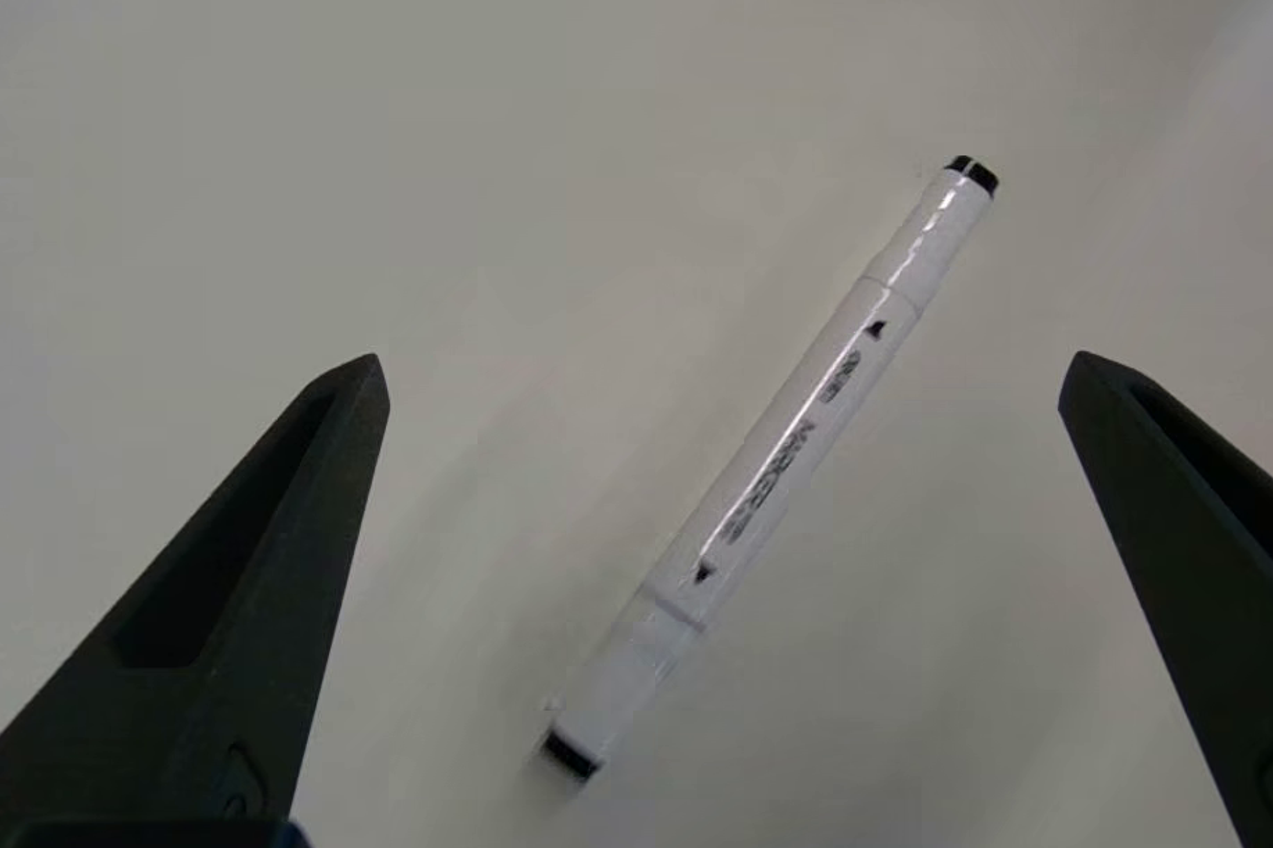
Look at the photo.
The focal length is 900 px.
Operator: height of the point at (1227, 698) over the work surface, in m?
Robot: 0.112
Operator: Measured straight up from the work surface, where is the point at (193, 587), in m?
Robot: 0.115
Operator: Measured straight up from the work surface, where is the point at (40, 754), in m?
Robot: 0.131
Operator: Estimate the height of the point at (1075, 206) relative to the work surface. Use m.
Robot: 0.000
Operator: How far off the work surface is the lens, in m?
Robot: 0.200
